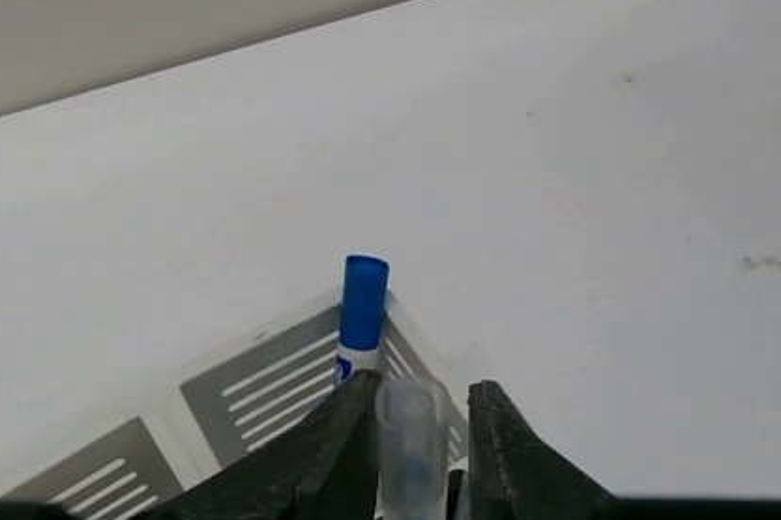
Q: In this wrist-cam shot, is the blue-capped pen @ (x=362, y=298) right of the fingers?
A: Nope.
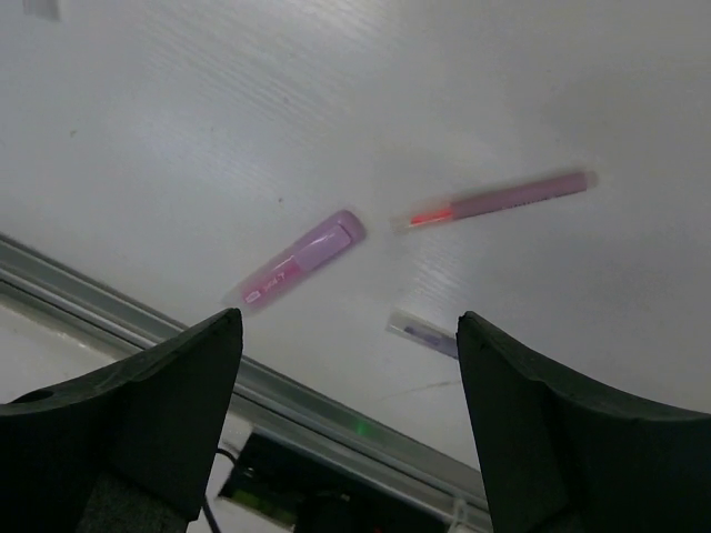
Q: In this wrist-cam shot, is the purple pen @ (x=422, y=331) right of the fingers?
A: Yep.
